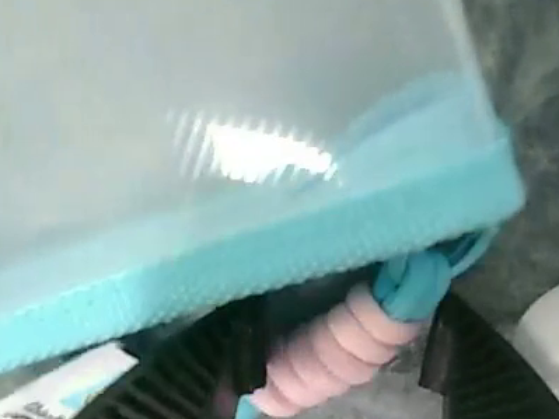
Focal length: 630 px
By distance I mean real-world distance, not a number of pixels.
est. distance the spot at pixel (308, 301) to the spot at pixel (339, 76): 45 mm
Distance (the spot at pixel (545, 388), the spot at pixel (247, 86)): 70 mm
sensor-to-spot at pixel (17, 269) distance: 126 mm
the spot at pixel (237, 76) to the spot at pixel (558, 365) straight line: 75 mm
